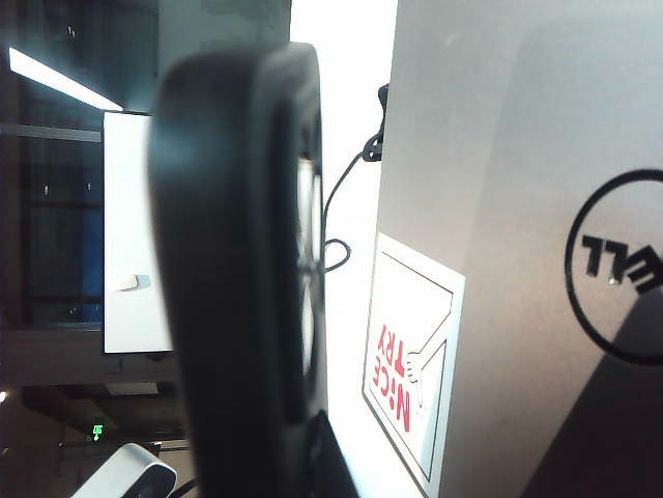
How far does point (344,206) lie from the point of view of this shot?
It's 40.2 cm away.
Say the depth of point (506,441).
I'd estimate 13.9 cm.
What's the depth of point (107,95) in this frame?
That's 353.1 cm.
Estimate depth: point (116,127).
236.3 cm.
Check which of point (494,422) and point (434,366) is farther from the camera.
Point (434,366) is the more distant one.
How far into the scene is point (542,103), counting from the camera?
Roughly 12.8 cm.
